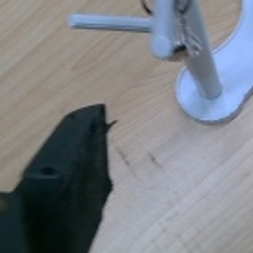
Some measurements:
### How much more remote from the camera is pixel (92, 9) than pixel (84, 137)?
Options: 8.0 inches | 25.6 inches | 17.4 inches | 11.8 inches
11.8 inches

### In this photo, does pixel (89, 55) lie less than 6.3 inches from the point the shot was taken from?
Options: Yes | No
No

### Looking at this photo, is pixel (75, 235) or pixel (241, 59) farther from where the picture was taken?
Options: pixel (241, 59) | pixel (75, 235)
pixel (241, 59)

### Which sits in front relative to the camera, pixel (61, 92) or pixel (204, 113)?
Options: pixel (204, 113) | pixel (61, 92)
pixel (204, 113)

